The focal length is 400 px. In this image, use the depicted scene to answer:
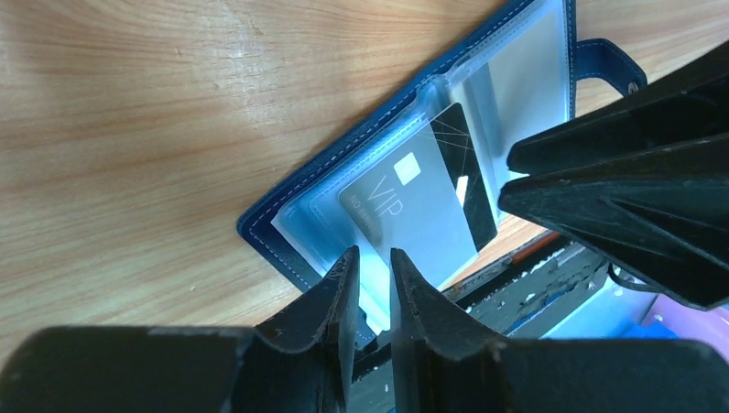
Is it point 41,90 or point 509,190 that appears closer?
point 41,90

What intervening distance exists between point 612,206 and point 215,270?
132 mm

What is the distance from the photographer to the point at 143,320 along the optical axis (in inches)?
4.85

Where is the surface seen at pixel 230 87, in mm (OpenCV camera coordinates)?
(-35, -31, 105)

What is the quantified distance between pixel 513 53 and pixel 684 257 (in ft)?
0.31

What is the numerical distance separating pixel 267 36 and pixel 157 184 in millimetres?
49

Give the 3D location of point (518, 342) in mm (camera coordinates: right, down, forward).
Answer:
(13, 12, 33)

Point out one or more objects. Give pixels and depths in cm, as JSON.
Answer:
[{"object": "grey credit card", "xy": [413, 206], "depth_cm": 15.3}]

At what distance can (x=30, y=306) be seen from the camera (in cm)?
10.3

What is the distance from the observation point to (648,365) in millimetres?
32

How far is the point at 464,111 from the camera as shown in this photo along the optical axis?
5.70 inches

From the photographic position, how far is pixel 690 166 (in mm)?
107

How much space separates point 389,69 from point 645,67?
198 millimetres

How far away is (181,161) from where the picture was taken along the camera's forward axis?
10.7 cm

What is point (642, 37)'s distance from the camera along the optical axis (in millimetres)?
216

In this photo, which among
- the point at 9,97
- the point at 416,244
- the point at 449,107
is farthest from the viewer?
the point at 416,244

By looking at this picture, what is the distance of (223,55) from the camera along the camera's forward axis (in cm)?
10.0

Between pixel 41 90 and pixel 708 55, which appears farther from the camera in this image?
pixel 708 55
